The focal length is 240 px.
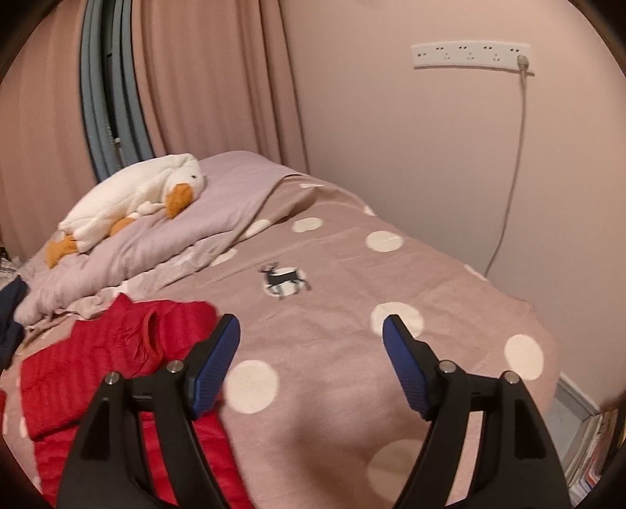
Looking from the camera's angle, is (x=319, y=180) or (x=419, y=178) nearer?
(x=319, y=180)

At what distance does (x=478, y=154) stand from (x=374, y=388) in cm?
68.5

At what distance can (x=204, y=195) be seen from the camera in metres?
0.699

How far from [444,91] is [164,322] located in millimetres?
886

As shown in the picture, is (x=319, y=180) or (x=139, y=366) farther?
(x=319, y=180)

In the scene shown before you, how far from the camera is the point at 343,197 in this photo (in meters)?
0.610

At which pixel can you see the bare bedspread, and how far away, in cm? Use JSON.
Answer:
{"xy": [430, 274], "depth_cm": 34.4}

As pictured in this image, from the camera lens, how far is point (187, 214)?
586 millimetres

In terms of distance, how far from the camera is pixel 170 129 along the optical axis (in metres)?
0.974

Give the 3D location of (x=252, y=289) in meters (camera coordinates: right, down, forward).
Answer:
(-0.098, 0.053, 0.380)

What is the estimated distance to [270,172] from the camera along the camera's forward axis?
0.778 metres

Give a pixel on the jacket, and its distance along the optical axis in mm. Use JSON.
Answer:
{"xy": [117, 352], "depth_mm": 214}

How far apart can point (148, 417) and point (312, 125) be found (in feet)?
4.693

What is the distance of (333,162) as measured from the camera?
123.1 centimetres

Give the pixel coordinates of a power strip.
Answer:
(469,54)

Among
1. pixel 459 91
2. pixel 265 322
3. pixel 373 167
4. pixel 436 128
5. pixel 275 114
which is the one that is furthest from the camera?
pixel 275 114

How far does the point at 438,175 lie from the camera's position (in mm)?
707

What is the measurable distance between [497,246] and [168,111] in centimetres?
156.1

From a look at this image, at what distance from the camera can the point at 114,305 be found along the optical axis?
31.0cm

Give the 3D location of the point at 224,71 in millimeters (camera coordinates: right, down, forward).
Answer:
(-488, -1013, 963)
